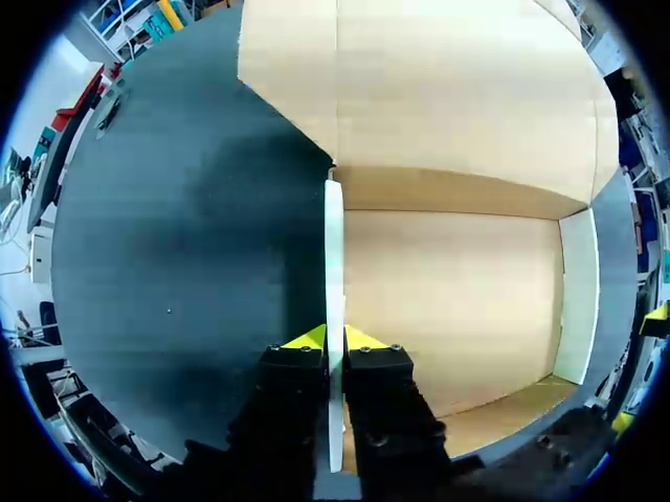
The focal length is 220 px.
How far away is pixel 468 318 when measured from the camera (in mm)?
109

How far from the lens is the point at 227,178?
126 mm

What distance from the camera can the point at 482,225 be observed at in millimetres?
114

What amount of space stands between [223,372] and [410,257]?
134mm

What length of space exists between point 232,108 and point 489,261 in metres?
0.212

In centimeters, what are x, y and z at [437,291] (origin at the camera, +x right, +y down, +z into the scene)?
(5.5, 2.5, 11.1)

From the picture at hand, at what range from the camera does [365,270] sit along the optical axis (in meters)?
0.114

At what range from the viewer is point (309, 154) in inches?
4.95

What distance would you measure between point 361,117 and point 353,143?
1.1 cm

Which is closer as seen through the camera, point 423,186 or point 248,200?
point 423,186

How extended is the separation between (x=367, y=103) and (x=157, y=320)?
0.183 m

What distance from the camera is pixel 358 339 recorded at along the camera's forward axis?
0.086 m

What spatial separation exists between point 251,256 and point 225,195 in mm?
45

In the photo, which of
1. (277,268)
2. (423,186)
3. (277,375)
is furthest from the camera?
(277,268)

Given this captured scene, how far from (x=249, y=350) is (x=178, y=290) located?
0.208 feet

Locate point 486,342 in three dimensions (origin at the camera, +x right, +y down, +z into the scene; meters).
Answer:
(0.094, 0.061, 0.106)

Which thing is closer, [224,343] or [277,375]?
[277,375]

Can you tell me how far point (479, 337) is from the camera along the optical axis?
10.6cm

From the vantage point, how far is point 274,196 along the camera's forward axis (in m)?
0.123

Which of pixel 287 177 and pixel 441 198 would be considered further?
pixel 287 177

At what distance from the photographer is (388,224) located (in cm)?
11.7

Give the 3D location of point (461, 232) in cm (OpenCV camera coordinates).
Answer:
(7.2, -0.7, 11.4)

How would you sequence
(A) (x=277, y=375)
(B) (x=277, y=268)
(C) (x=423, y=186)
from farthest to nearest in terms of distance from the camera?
1. (B) (x=277, y=268)
2. (C) (x=423, y=186)
3. (A) (x=277, y=375)
